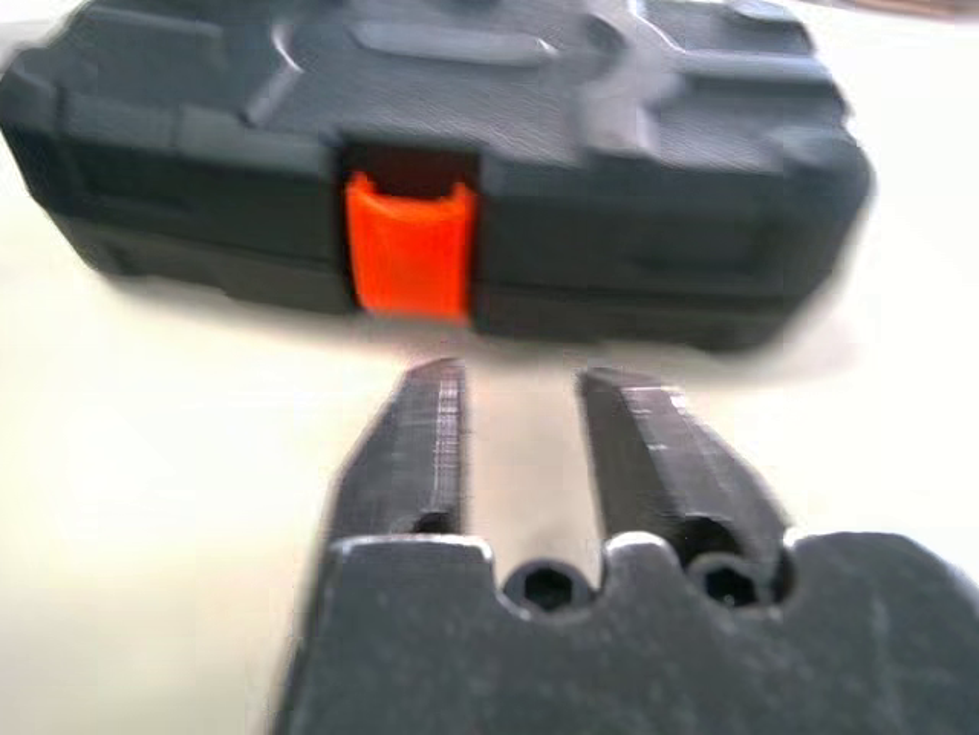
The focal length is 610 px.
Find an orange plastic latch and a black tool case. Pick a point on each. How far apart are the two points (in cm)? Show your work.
Orange plastic latch: pixel (409, 244), depth ≈ 13.3 cm
Black tool case: pixel (661, 164), depth ≈ 12.6 cm
Gap in the image plane ≈ 5.6 cm
Depth gap = 13.3 − 12.6 = 0.7 cm
Straight-line distance = √(gap in the image plane² + depth gap²) = √(5.6² + 0.7²) = 5.6 cm
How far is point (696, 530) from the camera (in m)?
0.066
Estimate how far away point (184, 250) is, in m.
0.149
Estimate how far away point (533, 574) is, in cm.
6.3
